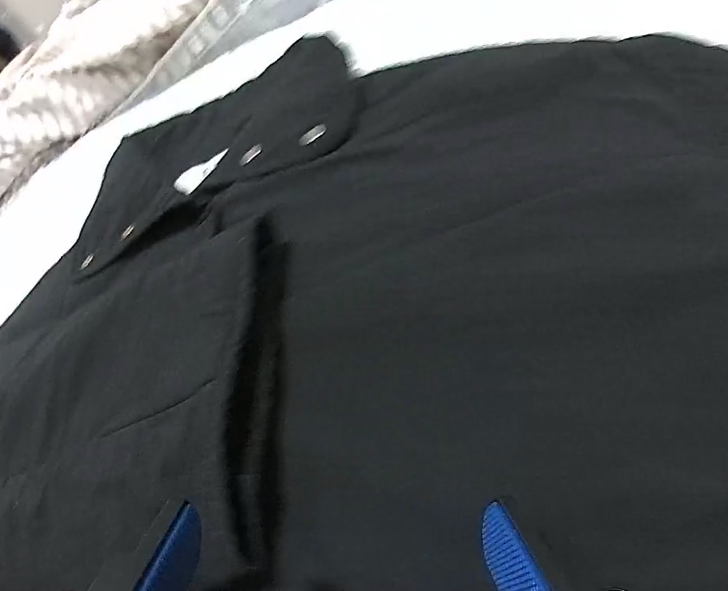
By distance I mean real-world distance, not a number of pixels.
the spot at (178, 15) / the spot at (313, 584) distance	22.7 inches.
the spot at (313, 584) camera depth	5.3 inches.
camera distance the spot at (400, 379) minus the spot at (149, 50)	-13.4 inches.
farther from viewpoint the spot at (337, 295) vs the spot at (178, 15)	The spot at (178, 15).
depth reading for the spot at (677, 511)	4.1 inches.
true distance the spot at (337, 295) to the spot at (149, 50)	19.8 inches.
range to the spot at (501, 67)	9.1 inches.
